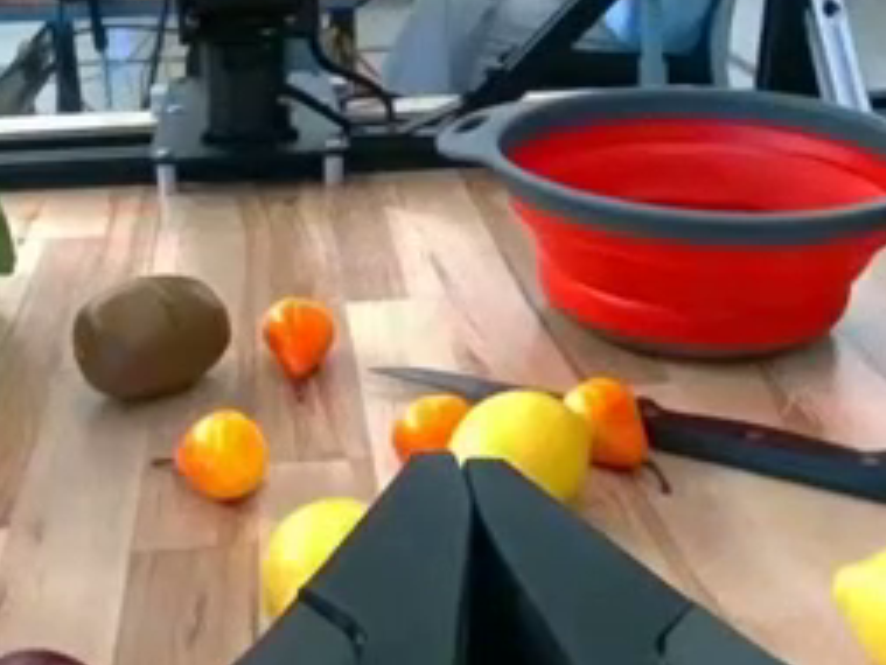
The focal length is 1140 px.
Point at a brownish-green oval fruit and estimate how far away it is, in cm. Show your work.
Position in the image: (155, 323)
Opposite edges: (77, 362), (227, 312)
Span in pixels = sqrt((227 - 77)^2 + (362 - 312)^2) = 158 px
Physical span: about 6.9 cm
Distance = focal length * physical span / span in pixels = 1140 * 6.9 / 158 = 49.8 cm
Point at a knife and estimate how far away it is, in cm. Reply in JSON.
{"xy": [863, 474], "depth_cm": 42.7}
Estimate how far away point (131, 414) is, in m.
0.497
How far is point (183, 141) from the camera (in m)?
0.762
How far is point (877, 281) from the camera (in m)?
0.609
